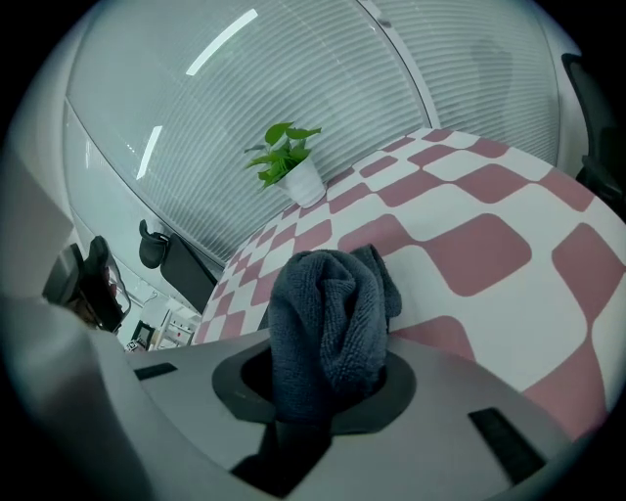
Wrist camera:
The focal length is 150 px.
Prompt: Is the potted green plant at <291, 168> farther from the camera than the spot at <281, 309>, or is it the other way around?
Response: The potted green plant at <291, 168>

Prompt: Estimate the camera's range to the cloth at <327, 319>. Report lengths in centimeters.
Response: 6.1 centimeters

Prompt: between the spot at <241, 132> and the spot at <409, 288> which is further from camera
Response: The spot at <241, 132>

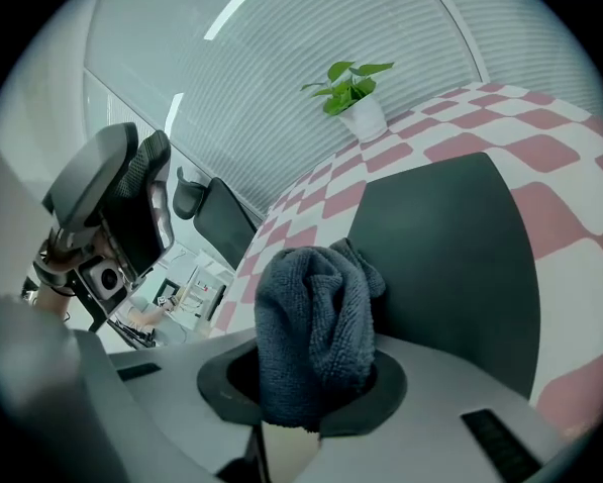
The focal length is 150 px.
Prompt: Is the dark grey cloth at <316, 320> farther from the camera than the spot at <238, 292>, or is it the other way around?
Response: The spot at <238, 292>

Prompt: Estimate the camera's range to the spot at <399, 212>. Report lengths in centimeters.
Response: 13.0 centimeters

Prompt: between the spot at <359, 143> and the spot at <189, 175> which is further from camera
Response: The spot at <189, 175>

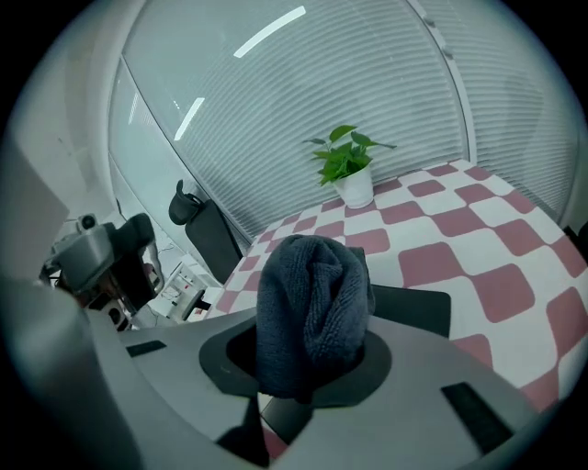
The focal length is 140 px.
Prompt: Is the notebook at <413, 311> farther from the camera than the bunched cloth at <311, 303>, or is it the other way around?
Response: The notebook

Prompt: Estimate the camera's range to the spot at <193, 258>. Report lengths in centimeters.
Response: 92.0 centimeters

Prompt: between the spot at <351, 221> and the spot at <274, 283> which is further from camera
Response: The spot at <351, 221>

